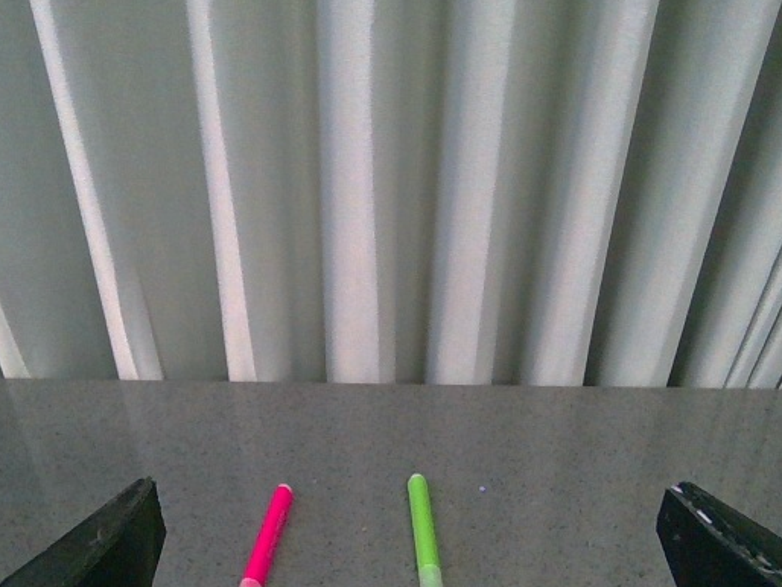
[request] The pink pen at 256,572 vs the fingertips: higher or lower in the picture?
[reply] lower
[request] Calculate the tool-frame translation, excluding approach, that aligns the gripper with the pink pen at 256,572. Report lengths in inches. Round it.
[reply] 3 in to the left, 10 in down
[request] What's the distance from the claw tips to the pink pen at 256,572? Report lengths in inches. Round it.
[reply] 14 in
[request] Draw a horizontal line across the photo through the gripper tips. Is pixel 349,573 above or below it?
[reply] below
